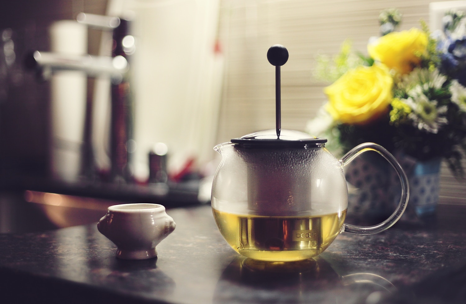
Along the viewing direction, how far away is the glass teapot? Roughly is fine. -> About 646 millimetres.
Less than 500 millimetres from the camera: is that where the glass teapot handle near (400, 176) is? Write 1 for yes and 0 for no. -> 0
The metal plunger rod near (277, 61) is how far from the camera? Roughly is fine. -> Depth: 684 millimetres.
Now determine: the faucet spout near (78, 65) or the white ceramic cup, which is farther from the camera? -> The faucet spout is deeper.
Q: distance between the faucet spout near (78, 65) and the metal plunger rod near (277, 61)? Roughly is fine. -> About 669 millimetres.
